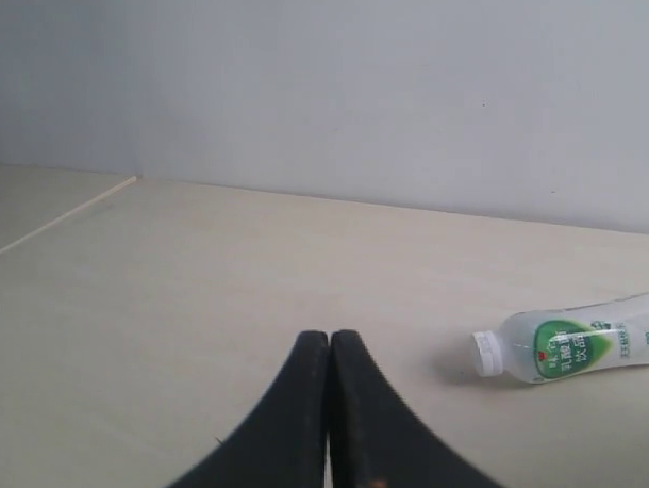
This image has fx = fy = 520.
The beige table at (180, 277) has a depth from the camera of 760mm.
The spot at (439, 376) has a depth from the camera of 526mm.
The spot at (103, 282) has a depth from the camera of 779mm.
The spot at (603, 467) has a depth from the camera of 421mm.
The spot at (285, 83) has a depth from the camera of 840mm.
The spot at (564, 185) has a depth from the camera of 715mm.
